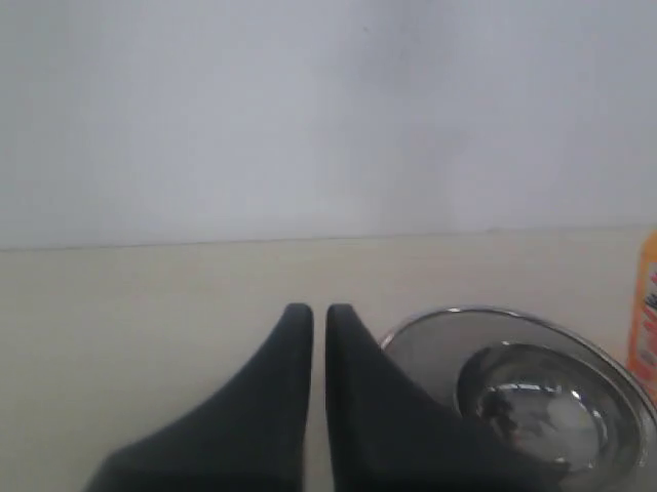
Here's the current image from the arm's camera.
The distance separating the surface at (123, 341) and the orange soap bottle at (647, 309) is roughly 49.1 centimetres.
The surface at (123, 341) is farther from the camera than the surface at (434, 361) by 14.6 centimetres.
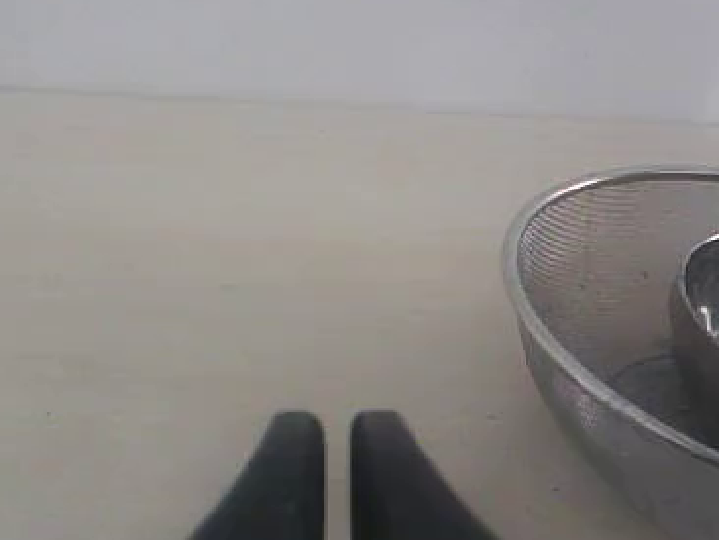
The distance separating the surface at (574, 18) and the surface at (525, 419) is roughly 36.1 centimetres.
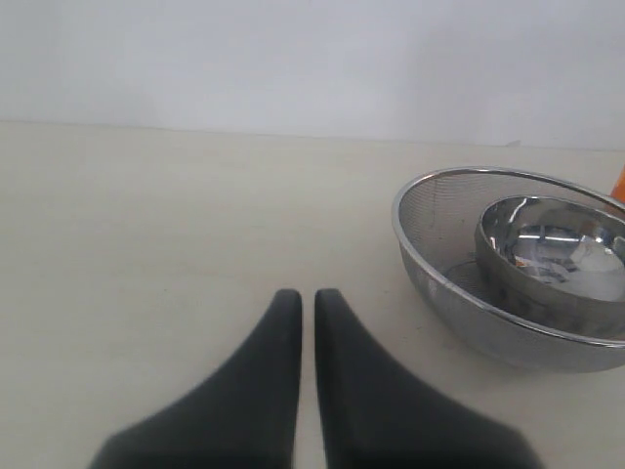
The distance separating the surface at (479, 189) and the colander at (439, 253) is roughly 5.9 centimetres.
